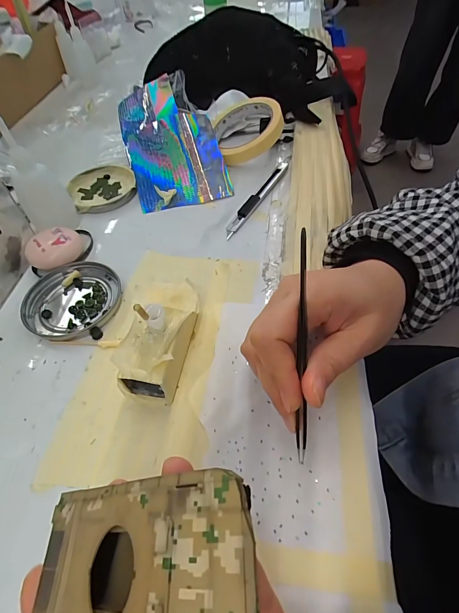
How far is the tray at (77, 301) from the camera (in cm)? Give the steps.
Opposite edges: (21, 303), (120, 303)
True size ≈ 8.4 cm
Size in the image = 120 - 21 = 99 px
Focal length ≈ 330 px
Depth = focal length × true size / size in the image = 330 × 8.4 / 99 = 28.0 cm
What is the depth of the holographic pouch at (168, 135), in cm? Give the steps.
Opposite edges: (155, 79), (190, 206)
True size ≈ 15.3 cm
Size in the image = √((190 - 155)² + (206 - 79)²) = 132 px
Depth = focal length × true size / size in the image = 330 × 15.3 / 132 = 38.2 cm
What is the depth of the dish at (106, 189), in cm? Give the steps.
Opposite edges: (67, 189), (136, 189)
True size ≈ 8.0 cm
Size in the image = 136 - 67 = 69 px
Depth = focal length × true size / size in the image = 330 × 8.0 / 69 = 38.3 cm
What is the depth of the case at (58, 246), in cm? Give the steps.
Opposite edges: (26, 258), (82, 237)
True size ≈ 5.5 cm
Size in the image = √((82 - 26)² + (258 - 237)²) = 60 px
Depth = focal length × true size / size in the image = 330 × 5.5 / 60 = 30.2 cm
